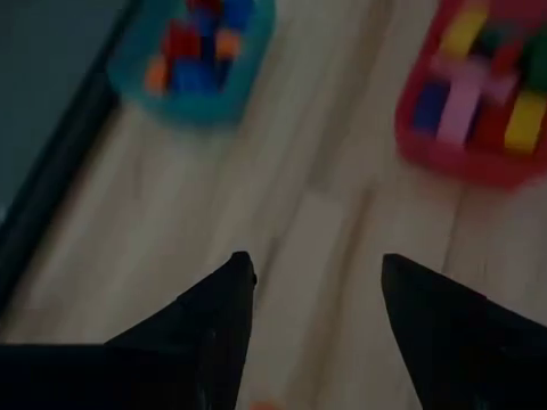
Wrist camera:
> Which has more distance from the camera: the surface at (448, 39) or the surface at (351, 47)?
The surface at (351, 47)
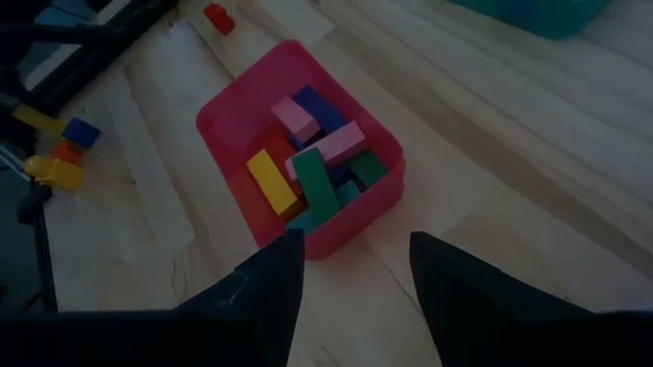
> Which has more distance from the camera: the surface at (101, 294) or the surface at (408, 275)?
The surface at (101, 294)
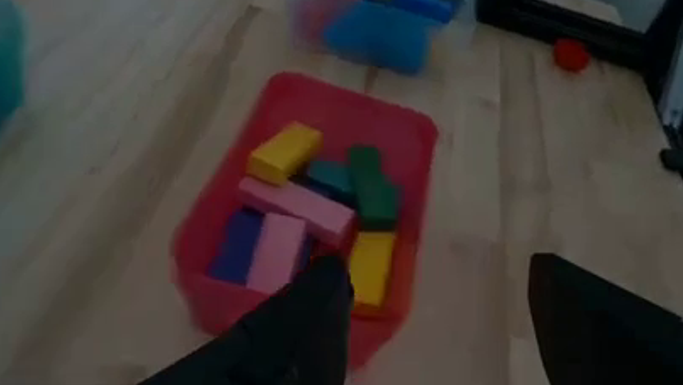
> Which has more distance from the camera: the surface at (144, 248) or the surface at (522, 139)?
The surface at (522, 139)
